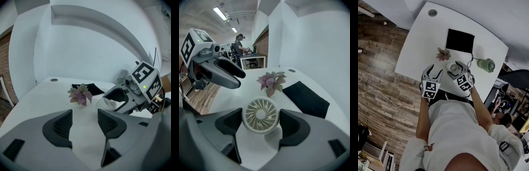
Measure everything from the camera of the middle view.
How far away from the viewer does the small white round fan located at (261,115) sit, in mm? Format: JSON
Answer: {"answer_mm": 91}
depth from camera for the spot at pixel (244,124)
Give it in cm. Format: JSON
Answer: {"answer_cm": 7.8}
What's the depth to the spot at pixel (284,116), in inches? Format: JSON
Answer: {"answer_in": 3.2}
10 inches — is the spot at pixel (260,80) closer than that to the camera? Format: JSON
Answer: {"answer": true}
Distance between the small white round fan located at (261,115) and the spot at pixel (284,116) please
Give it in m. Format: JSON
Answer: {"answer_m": 0.043}
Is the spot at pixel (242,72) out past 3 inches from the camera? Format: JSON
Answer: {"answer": true}
